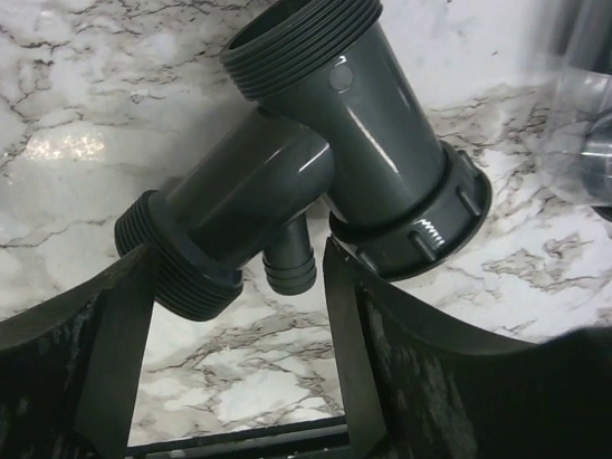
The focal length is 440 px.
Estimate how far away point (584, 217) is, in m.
0.263
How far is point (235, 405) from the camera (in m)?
0.271
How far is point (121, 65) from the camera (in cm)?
17.5
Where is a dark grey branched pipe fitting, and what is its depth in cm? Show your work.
Location: (340, 132)
Endpoints: (160, 247), (414, 98)
Apparent size = √((414 - 160)² + (247 - 98)²) = 294 px
Physical size ≈ 10.0 cm
Distance from the camera = focal length · physical size / apparent size = 440 · 10.0 / 294 = 15.0 cm
